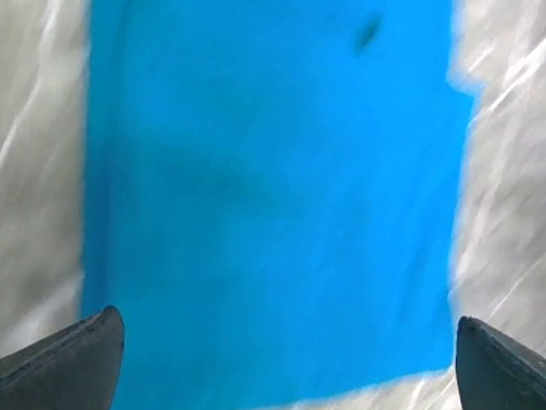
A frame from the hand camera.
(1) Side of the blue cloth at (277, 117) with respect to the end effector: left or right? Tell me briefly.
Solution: Relative to the end effector, the blue cloth at (277, 117) falls on the left.
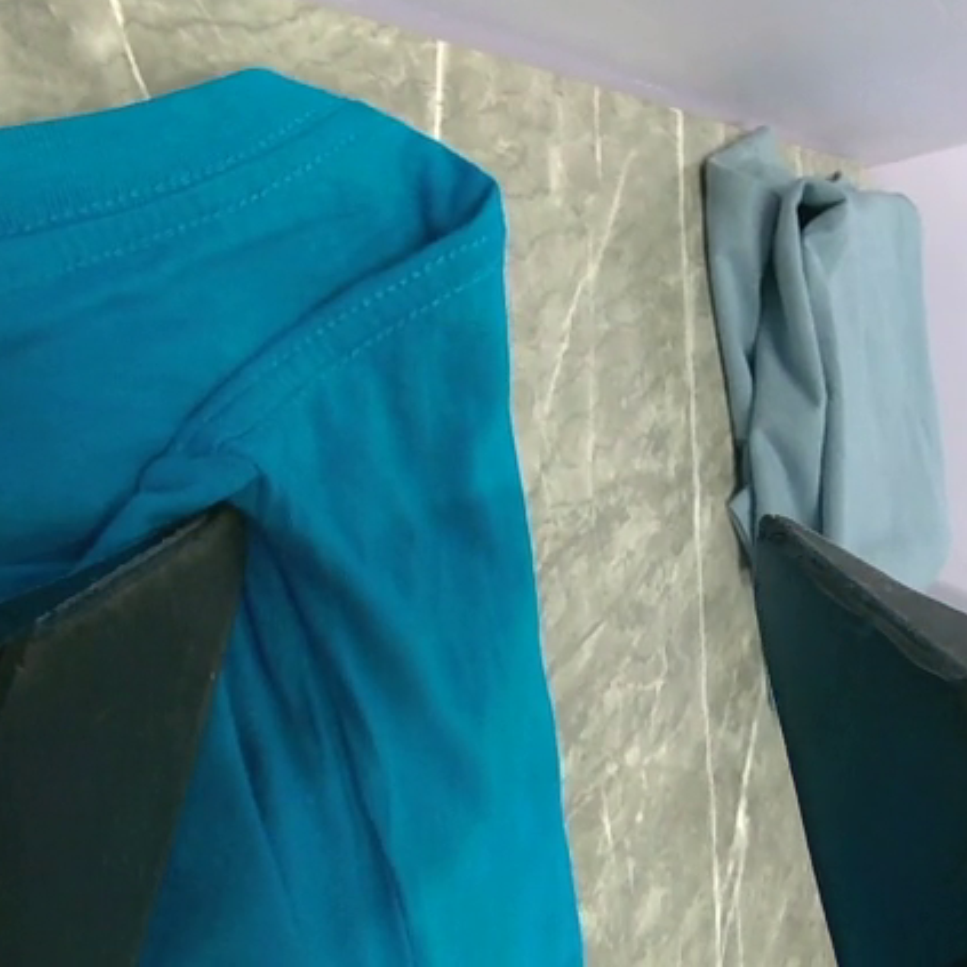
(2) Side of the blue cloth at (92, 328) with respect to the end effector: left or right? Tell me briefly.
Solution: Relative to the end effector, the blue cloth at (92, 328) falls on the left.
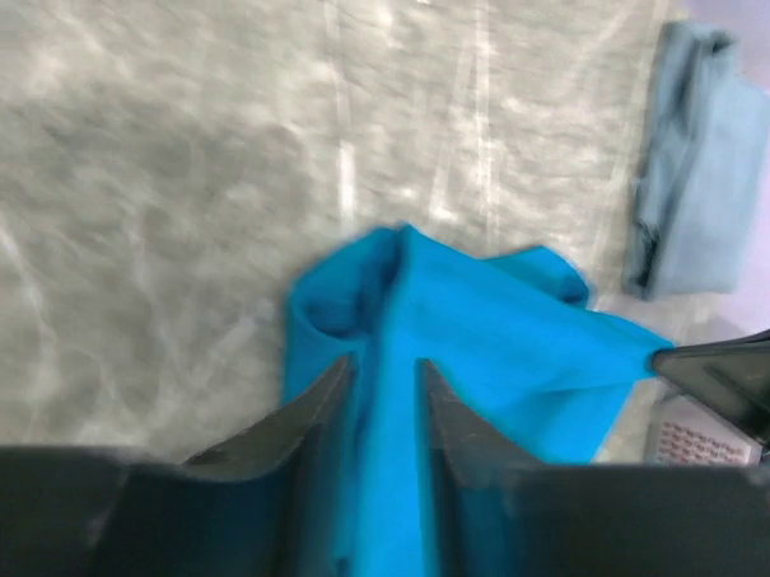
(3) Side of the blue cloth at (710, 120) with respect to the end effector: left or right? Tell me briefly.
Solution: Relative to the end effector, the blue cloth at (710, 120) falls on the right.
